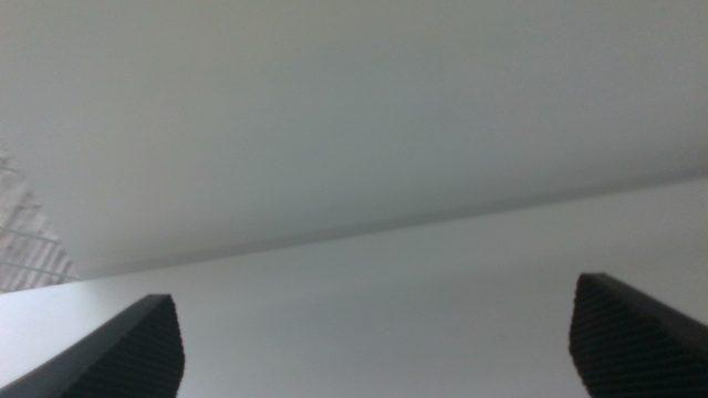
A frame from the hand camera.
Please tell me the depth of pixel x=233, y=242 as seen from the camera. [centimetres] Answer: 66.3 centimetres
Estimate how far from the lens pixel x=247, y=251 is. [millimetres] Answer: 670 millimetres
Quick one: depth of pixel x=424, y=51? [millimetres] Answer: 555 millimetres
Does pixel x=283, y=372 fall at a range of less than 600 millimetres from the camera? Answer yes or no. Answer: Yes
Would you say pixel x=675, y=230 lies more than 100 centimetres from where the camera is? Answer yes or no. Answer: No
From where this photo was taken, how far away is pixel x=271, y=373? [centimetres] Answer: 45.0 centimetres
